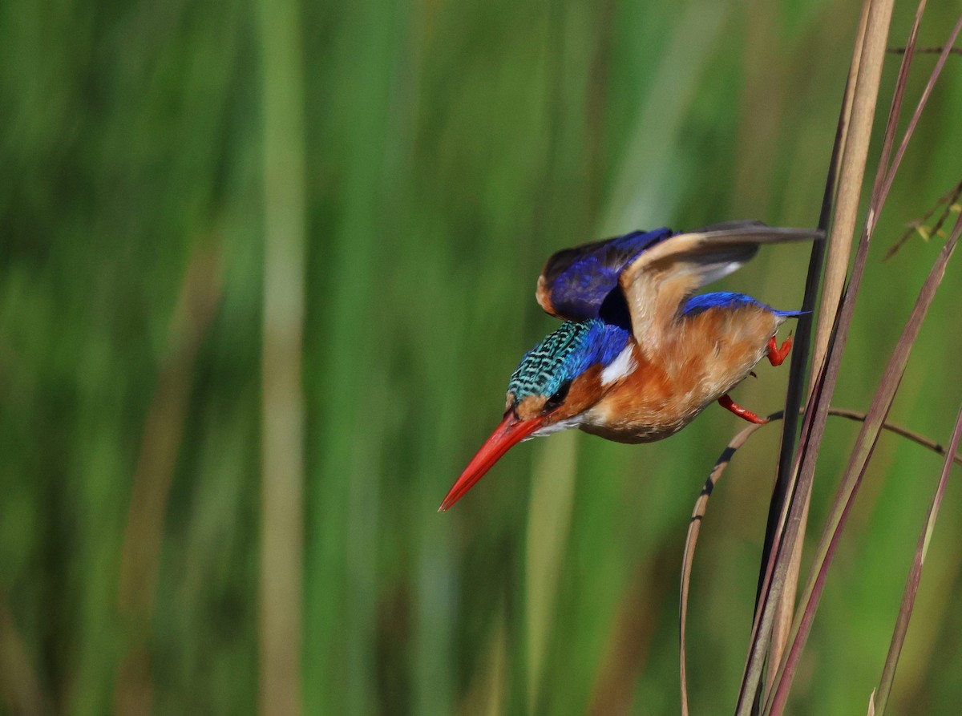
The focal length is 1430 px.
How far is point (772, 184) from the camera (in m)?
0.493
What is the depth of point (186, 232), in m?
0.469
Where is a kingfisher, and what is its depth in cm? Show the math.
Location: (640, 339)
Edge pixels: (438, 509), (814, 229)
Apparent size = √((814 - 438)² + (509 - 229)²) = 469 px
Actual size ≈ 12.0 cm
Depth = focal length × actual size / apparent size = 1430 × 12.0 / 469 = 36.6 cm
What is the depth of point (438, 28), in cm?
50.5
